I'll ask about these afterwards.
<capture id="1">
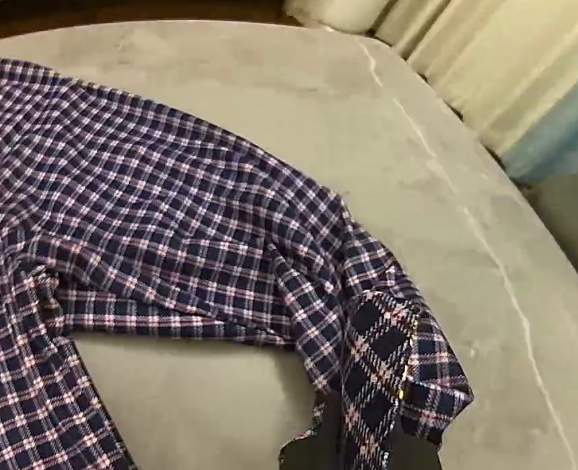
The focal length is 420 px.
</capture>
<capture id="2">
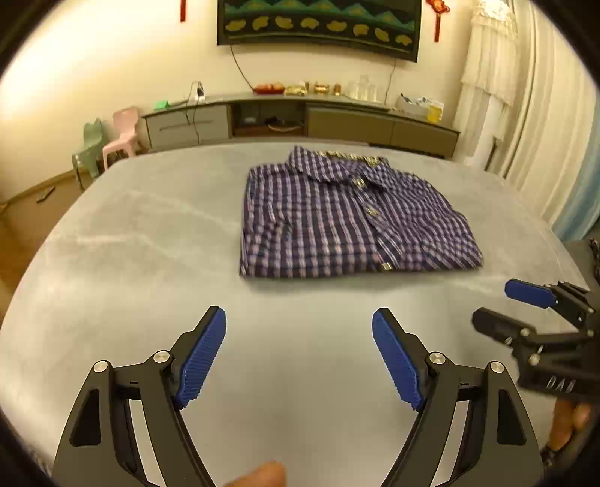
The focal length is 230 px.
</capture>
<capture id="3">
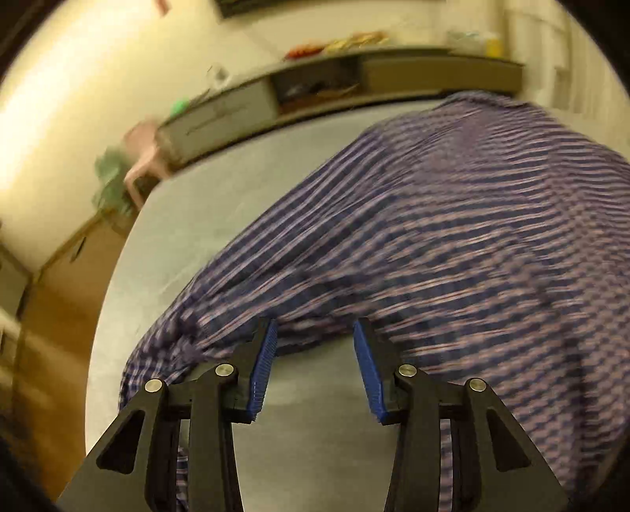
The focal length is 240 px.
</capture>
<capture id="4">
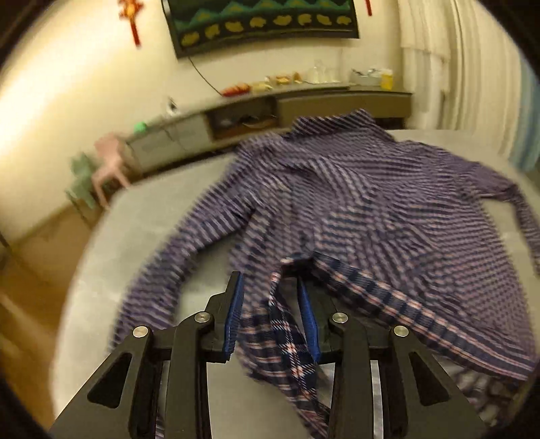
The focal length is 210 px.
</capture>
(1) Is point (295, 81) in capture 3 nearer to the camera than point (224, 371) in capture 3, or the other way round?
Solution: Looks like point (224, 371) in capture 3.
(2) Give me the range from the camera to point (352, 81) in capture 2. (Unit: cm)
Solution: Approximately 138 centimeters.
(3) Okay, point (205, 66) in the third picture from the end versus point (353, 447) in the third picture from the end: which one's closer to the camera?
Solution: Point (353, 447) in the third picture from the end.
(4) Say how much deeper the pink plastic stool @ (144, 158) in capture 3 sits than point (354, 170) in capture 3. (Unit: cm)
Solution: Around 105 centimeters deeper.
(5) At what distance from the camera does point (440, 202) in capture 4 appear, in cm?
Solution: Roughly 24 centimeters.
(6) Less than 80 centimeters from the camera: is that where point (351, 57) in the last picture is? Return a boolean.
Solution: False
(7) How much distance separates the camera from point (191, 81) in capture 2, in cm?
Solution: Around 127 centimeters.
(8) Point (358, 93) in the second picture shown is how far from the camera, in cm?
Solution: Close to 138 centimeters.
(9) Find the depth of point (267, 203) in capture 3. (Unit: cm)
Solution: Somewhere near 19 centimeters.
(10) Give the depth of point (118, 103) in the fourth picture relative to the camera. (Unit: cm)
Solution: It's roughly 116 centimeters from the lens.
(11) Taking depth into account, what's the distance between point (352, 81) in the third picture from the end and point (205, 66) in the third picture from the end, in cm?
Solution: Just about 109 centimeters.
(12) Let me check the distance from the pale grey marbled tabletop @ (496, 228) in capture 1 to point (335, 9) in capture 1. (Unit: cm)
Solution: 145 centimeters
